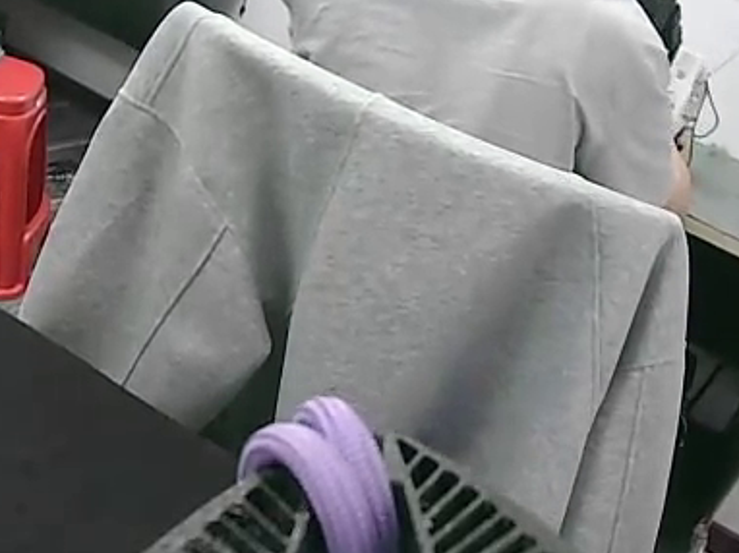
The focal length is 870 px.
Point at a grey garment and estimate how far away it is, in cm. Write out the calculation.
Pixel: (445, 283)
Endpoints: (82, 166), (673, 427)
Apparent size = √((673 - 82)² + (427 - 166)²) = 646 px
True size ≈ 55.7 cm
Distance = focal length × true size / apparent size = 870 × 55.7 / 646 = 75.0 cm
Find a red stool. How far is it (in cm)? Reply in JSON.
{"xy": [2, 109], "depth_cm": 162.6}
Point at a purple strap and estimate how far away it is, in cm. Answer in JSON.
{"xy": [329, 451], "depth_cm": 12.2}
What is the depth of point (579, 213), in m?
0.650
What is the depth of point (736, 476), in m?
1.822
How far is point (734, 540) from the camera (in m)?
1.824
